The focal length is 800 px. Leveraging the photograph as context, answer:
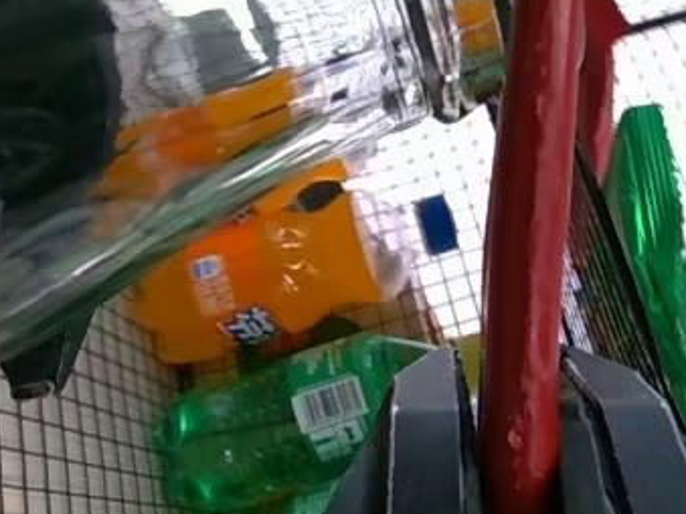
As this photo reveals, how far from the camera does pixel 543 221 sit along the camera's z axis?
69 mm

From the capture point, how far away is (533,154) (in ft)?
0.226

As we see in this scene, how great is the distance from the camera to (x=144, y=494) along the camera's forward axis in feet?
1.175

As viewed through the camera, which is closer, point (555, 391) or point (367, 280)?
point (555, 391)

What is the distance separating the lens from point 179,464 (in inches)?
15.49

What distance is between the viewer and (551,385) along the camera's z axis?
0.219 feet

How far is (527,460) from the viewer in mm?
66

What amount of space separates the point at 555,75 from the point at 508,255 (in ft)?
0.057

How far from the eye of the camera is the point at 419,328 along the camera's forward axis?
43.4 centimetres

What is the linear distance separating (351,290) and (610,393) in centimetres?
34.3

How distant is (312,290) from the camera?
1.376 ft

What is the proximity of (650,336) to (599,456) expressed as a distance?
0.515 feet

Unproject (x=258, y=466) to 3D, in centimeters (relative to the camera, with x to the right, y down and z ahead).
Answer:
(-4.0, 10.0, 38.2)

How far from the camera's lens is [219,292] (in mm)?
422

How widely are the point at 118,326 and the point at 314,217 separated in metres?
0.109

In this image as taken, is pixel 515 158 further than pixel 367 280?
No

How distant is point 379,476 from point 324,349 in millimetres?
342

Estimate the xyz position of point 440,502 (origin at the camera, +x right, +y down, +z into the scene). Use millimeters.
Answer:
(8, 20, 65)

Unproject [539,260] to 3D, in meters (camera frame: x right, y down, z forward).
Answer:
(0.017, 0.000, 0.068)

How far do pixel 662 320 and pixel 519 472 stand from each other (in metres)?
0.164

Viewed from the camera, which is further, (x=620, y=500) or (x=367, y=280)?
(x=367, y=280)
